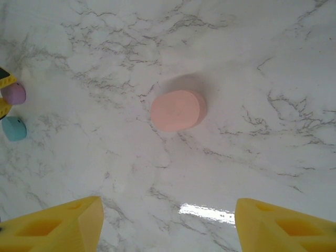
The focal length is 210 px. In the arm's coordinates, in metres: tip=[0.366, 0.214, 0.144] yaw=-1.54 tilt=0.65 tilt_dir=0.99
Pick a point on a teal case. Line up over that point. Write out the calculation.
Teal case: at (14, 129)
Going straight down, the gripper lands at: (240, 152)
Gap right in the image: about -0.435 m
Gap up in the image: about 0.002 m
Image right, in the arm's axes = (cos(yaw), sin(yaw)) = (cos(-1.54), sin(-1.54)) = (0.031, -1.000)
Image up, in the arm's axes = (-sin(yaw), cos(yaw)) = (1.000, 0.031)
Move = gap right * image right + gap up * image up = -0.435 * (0.031, -1.000) + 0.002 * (1.000, 0.031) = (-0.011, 0.435) m
New position = tip + move = (0.366, 0.214) + (-0.011, 0.435) = (0.355, 0.649) m
Distance to move = sqrt((-0.011)^2 + 0.435^2) = 0.435 m
Lined up before moving (within 0.02 m)? 0.435 >= 0.02, so no
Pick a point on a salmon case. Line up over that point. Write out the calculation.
Salmon case: at (176, 110)
Going straight down, the gripper lands at: (240, 152)
Gap right in the image: about -0.058 m
Gap up in the image: about 0.041 m
Image right, in the arm's axes = (cos(yaw), sin(yaw)) = (cos(-1.54), sin(-1.54)) = (0.031, -1.000)
Image up, in the arm's axes = (-sin(yaw), cos(yaw)) = (1.000, 0.031)
Move = gap right * image right + gap up * image up = -0.058 * (0.031, -1.000) + 0.041 * (1.000, 0.031) = (0.039, 0.059) m
New position = tip + move = (0.366, 0.214) + (0.039, 0.059) = (0.405, 0.273) m
Distance to move = sqrt(0.039^2 + 0.059^2) = 0.071 m
Lined up before moving (within 0.02 m)? 0.071 >= 0.02, so no
